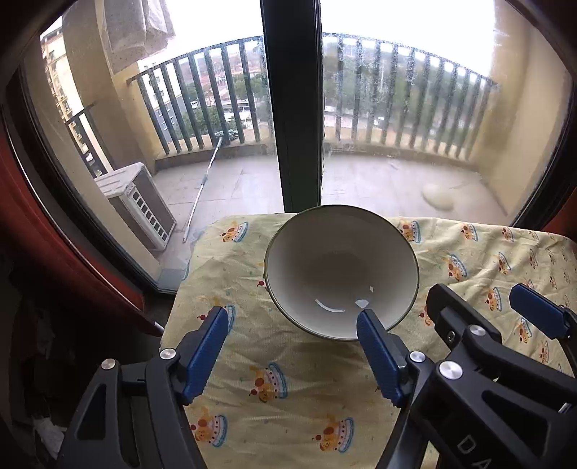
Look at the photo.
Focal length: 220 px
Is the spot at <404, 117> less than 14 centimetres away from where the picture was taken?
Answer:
no
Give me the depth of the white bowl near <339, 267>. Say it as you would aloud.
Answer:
twenty-one centimetres
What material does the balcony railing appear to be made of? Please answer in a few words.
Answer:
Apparently metal.
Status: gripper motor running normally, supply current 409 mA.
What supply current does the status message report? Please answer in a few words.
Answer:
409 mA
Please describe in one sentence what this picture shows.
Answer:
A white bowl rests on a table covered with a patterned cloth beside a glazed balcony, with black and blue gripper parts in the foreground.
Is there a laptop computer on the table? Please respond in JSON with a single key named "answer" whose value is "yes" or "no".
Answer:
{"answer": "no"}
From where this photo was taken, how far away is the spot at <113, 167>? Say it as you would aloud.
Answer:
one hundred sixty-one centimetres
